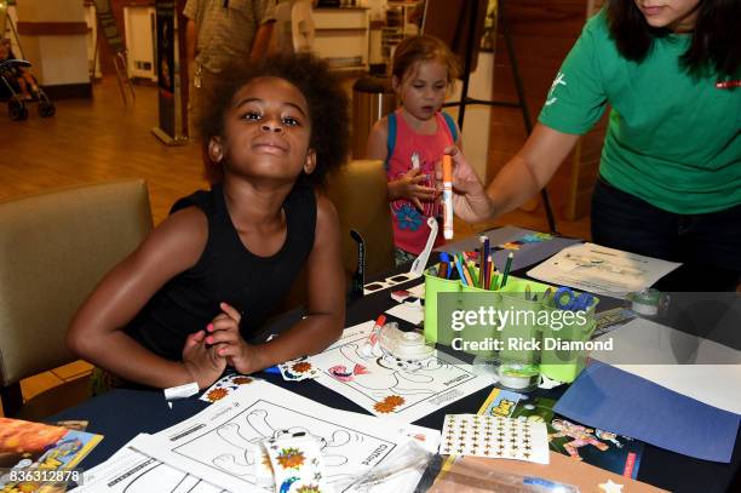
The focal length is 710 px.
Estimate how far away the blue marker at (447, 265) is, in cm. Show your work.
Edge pixels: (443, 251), (449, 277)
Real size parallel to the image plane ≈ 4.4 cm
Size in the image = sqrt((449 - 443)^2 + (277 - 251)^2) = 27 px
Depth = focal length * real size / size in the image = 710 * 4.4 / 27 = 115.7 cm
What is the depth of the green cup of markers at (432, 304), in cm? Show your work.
Edge pixels: (444, 278), (430, 343)
Real size parallel to the image plane ≈ 10.9 cm
Size in the image = sqrt((444 - 430)^2 + (343 - 278)^2) = 66 px
Depth = focal length * real size / size in the image = 710 * 10.9 / 66 = 117.3 cm
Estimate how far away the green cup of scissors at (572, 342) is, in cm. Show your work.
Edge pixels: (577, 291), (555, 384)
Real size parallel to the image plane ≈ 14.3 cm
Size in the image = sqrt((577 - 555)^2 + (384 - 291)^2) = 96 px
Depth = focal length * real size / size in the image = 710 * 14.3 / 96 = 105.8 cm
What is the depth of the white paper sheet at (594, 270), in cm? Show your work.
Edge pixels: (527, 275), (680, 264)
Real size parallel to the image plane ≈ 33.7 cm
Size in the image = sqrt((680 - 527)^2 + (275 - 264)^2) = 153 px
Depth = focal length * real size / size in the image = 710 * 33.7 / 153 = 156.4 cm
